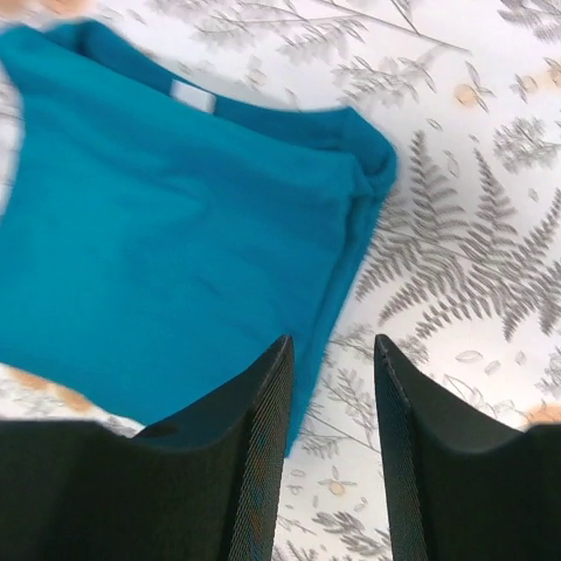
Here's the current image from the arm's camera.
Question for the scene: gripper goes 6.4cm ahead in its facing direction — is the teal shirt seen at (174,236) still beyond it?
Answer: Yes
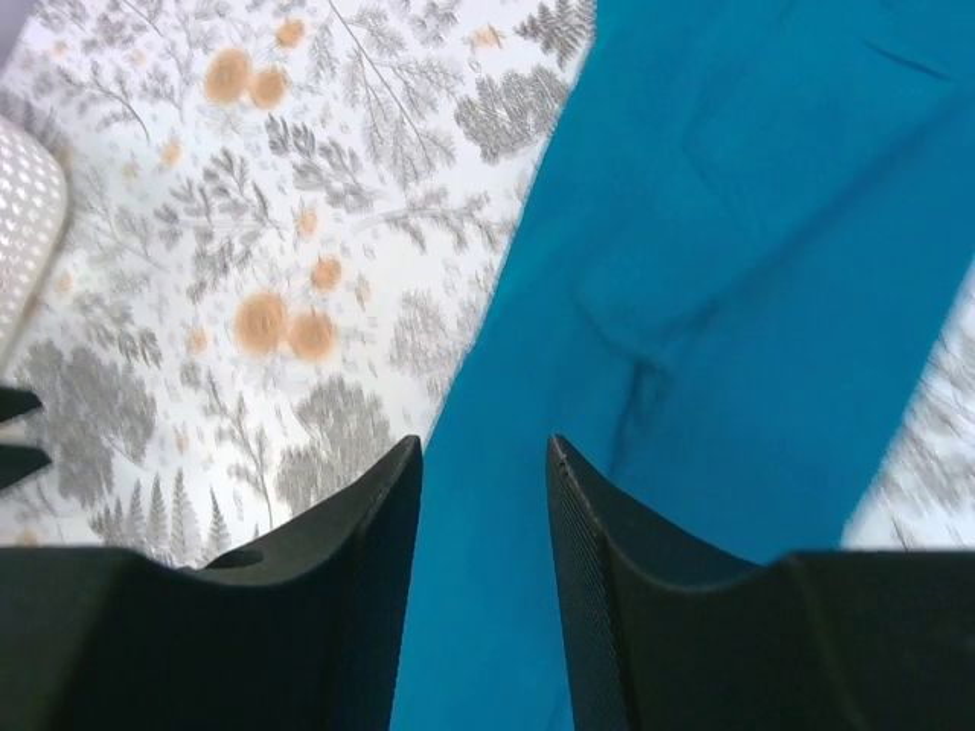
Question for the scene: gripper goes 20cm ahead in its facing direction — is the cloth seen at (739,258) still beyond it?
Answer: No
